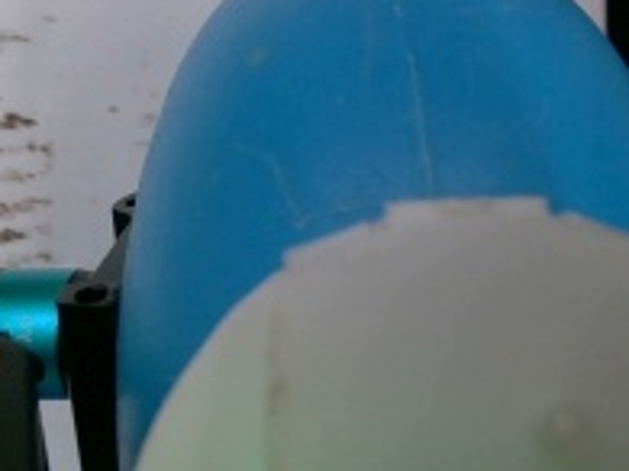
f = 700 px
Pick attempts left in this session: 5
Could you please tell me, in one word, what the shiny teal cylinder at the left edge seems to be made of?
Metal

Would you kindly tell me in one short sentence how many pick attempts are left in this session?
There are 5 pick attempts left.

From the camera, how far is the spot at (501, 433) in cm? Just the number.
6.0

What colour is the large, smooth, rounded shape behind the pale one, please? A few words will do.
It is blue

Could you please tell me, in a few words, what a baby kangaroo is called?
A joey

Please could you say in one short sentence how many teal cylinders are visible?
There is one teal cylinder visible.

